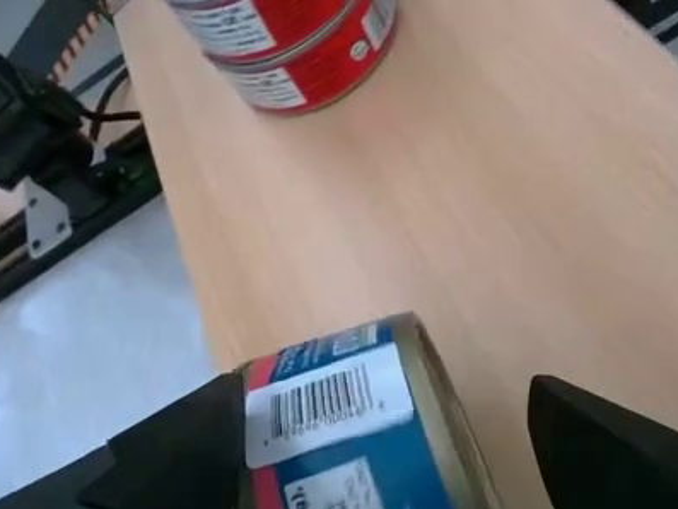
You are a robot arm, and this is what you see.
1. Is the red-labelled can seen at x=291, y=84 more than 20 centimetres distant from the gripper fingertips along a straight line?
[1] No
[2] Yes
1
2. Does shifting the gripper rightward move it away from the red-labelled tin seen at x=246, y=31?
[1] No
[2] Yes
2
3. Which vertical direction in image space decreases the gripper's distance from the red-labelled tin seen at x=246, y=31?
[1] down
[2] up
2
